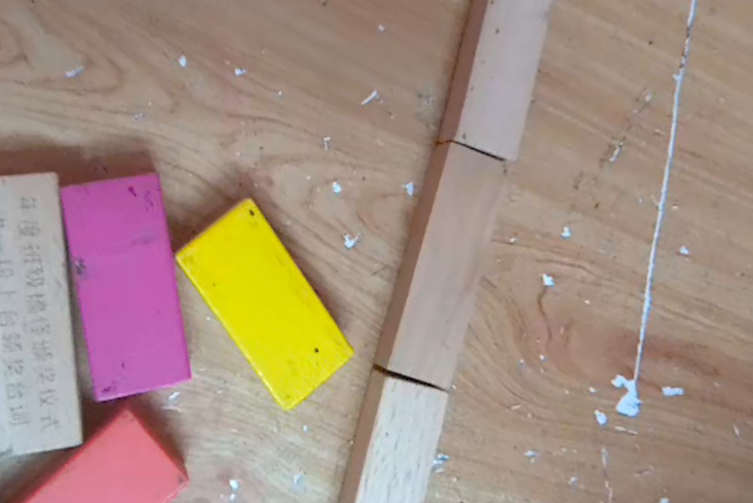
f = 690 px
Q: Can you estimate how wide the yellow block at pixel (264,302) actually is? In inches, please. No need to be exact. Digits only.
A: 1
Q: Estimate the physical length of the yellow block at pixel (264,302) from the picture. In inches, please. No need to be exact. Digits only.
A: 2
